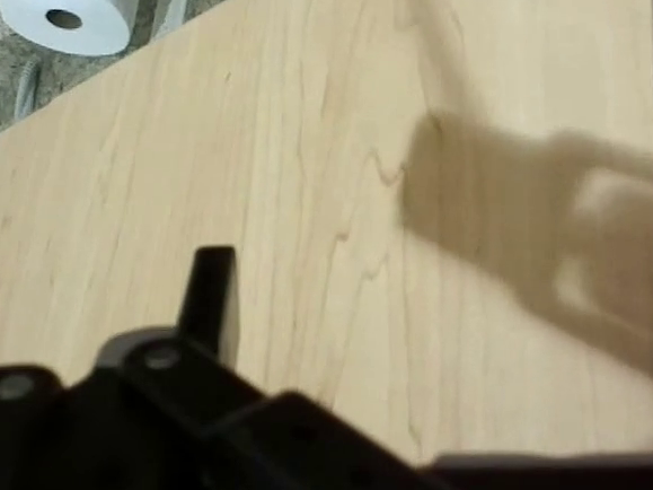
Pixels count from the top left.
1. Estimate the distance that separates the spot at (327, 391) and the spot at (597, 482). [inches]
about 5.6in
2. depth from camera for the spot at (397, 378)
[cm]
about 21.7cm
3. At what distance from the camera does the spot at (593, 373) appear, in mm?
about 178mm
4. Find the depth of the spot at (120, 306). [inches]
about 13.1in
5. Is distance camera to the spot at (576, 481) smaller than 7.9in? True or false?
true
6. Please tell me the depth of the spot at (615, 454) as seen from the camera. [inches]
about 6.7in
